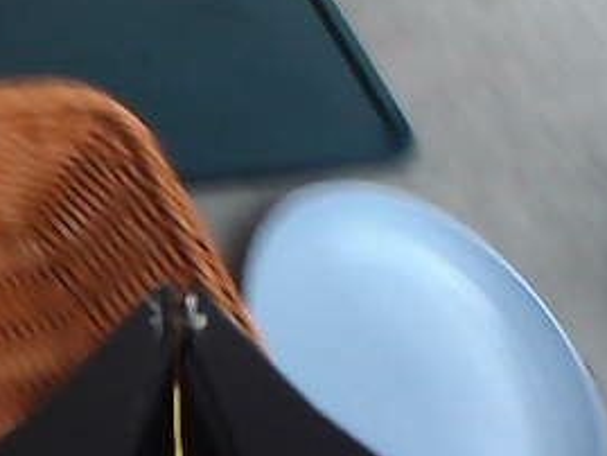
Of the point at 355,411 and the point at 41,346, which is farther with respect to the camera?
the point at 355,411

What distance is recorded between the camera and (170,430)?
0.389ft

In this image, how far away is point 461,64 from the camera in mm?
709

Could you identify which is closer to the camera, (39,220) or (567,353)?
(39,220)

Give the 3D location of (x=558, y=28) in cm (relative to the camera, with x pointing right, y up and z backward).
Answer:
(19.9, 15.8, -82.5)

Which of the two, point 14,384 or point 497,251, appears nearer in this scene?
point 14,384

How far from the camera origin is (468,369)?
0.536m

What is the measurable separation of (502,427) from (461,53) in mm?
290

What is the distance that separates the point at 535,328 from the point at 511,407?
0.051 m

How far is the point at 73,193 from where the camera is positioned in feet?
1.348

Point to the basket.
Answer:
(50, 251)

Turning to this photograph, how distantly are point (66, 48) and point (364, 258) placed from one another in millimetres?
185

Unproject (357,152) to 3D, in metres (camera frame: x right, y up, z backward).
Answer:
(0.030, 0.043, -0.581)

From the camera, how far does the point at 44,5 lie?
50.2 cm

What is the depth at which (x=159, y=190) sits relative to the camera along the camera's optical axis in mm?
396

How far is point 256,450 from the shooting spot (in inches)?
3.61

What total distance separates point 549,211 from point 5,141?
15.19 inches

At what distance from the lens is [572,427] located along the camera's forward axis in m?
0.542
